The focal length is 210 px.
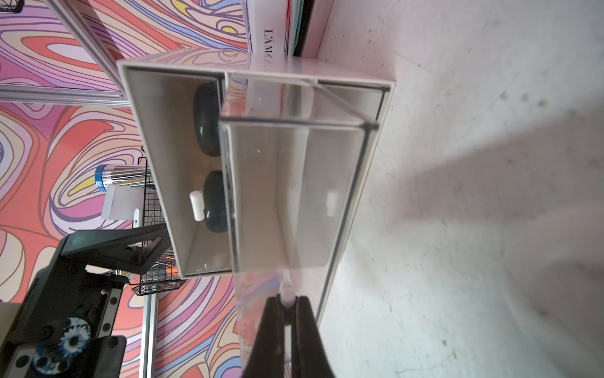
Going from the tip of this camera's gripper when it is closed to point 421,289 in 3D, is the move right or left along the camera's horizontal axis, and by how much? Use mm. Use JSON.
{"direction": "right", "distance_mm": 68}

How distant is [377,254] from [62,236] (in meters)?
0.853

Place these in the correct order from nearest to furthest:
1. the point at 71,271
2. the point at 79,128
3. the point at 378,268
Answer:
the point at 378,268 < the point at 71,271 < the point at 79,128

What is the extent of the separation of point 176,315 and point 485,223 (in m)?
0.762

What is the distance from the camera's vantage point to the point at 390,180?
0.133 metres

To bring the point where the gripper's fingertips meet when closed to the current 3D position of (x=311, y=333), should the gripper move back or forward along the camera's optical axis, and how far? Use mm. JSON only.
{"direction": "back", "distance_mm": 23}

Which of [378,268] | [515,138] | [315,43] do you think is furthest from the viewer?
[315,43]

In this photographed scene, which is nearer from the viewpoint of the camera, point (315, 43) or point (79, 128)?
point (315, 43)

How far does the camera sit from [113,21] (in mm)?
477

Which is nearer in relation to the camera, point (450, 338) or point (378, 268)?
point (450, 338)

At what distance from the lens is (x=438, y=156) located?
98mm

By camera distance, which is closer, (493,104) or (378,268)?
(493,104)

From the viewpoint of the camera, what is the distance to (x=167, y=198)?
141 mm

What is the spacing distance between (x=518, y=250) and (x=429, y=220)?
0.036m

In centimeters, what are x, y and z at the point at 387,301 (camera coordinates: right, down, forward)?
(6.3, 6.9, 13.9)

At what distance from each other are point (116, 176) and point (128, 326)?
38.7 centimetres

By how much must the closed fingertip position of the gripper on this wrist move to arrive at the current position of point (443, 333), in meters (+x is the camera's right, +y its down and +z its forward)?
(0.070, 0.012, 0.004)

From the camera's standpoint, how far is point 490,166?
0.252ft

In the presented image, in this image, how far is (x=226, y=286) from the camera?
664 mm

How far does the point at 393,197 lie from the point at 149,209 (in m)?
0.556

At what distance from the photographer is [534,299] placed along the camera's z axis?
6.6 centimetres

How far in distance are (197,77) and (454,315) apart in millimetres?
161

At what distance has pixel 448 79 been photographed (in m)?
0.091

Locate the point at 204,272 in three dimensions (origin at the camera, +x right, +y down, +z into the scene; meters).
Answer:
(-0.076, 0.068, 0.185)

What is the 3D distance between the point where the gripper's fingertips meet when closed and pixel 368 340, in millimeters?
105

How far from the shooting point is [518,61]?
0.068 meters

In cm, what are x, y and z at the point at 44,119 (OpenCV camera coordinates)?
(-76.3, -19.9, 65.1)
